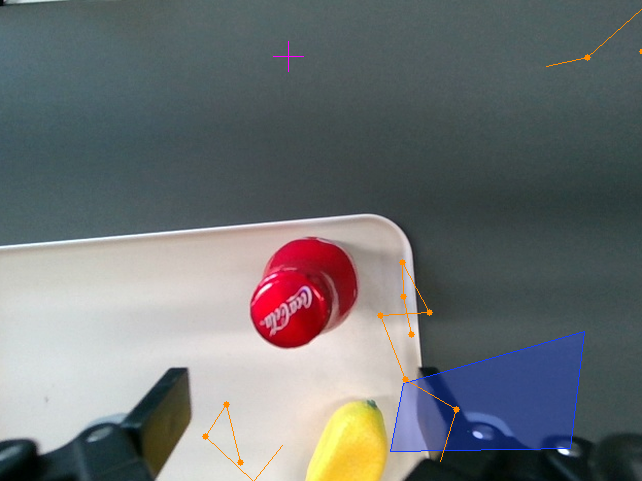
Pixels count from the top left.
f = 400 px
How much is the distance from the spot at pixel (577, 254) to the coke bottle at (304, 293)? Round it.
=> 11 inches.
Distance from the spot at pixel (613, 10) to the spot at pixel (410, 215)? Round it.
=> 9 inches.
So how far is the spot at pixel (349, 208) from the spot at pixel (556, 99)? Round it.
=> 7 inches.
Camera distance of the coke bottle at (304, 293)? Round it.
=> 5 inches.
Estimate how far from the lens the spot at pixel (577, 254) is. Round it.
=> 12 inches.
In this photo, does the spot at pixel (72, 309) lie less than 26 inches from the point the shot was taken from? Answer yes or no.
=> Yes.
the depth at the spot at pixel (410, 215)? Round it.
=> 12 inches.
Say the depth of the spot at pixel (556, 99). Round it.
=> 12 inches.
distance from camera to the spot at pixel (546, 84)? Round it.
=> 12 inches.
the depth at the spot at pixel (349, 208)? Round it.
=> 12 inches.
